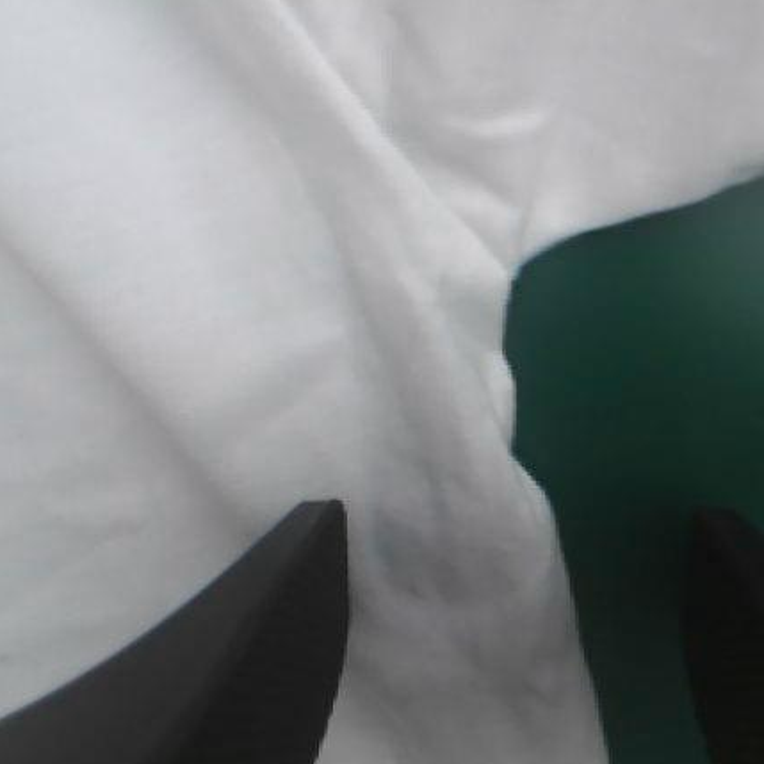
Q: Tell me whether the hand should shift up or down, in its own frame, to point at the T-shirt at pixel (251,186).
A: Up
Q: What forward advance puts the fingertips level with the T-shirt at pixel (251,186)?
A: Approx. 2.2 centimeters
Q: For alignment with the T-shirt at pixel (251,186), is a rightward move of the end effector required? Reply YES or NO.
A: NO
